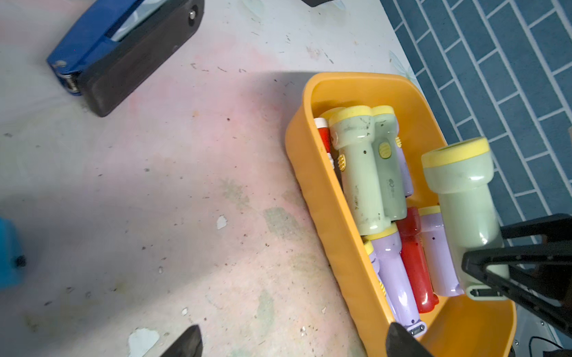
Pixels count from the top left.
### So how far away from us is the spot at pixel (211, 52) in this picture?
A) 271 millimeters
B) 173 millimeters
A) 271 millimeters

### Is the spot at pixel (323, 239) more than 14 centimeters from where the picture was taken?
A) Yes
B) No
A) Yes

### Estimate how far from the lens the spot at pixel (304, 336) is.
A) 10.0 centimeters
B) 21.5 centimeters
B) 21.5 centimeters

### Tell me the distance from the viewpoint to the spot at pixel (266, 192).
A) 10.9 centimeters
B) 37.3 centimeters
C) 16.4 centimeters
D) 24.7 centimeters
D) 24.7 centimeters

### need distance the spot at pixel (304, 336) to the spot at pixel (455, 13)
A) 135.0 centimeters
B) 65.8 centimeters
B) 65.8 centimeters

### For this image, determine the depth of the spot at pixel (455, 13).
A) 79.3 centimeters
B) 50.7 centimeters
B) 50.7 centimeters

